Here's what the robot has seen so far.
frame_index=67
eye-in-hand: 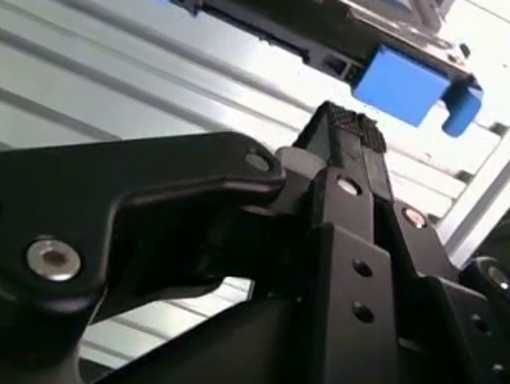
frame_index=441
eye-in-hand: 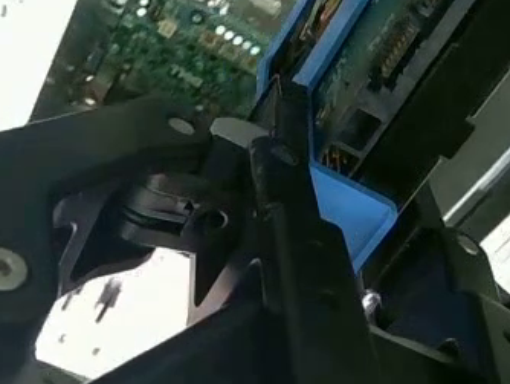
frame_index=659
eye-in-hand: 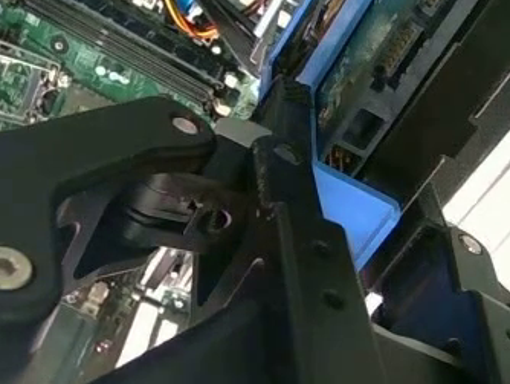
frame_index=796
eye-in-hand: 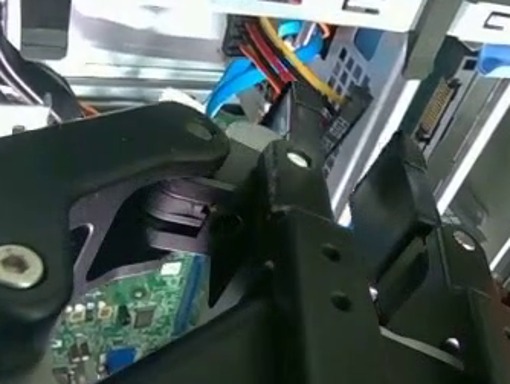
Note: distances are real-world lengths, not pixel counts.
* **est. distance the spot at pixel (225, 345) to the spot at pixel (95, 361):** 43.2 centimeters
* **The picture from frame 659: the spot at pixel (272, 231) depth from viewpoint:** 9.5 centimeters
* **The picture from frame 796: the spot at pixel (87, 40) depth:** 31.3 centimeters
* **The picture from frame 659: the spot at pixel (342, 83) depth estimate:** 13.9 centimeters
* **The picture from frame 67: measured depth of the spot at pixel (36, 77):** 38.7 centimeters
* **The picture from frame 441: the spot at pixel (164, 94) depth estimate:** 49.1 centimeters
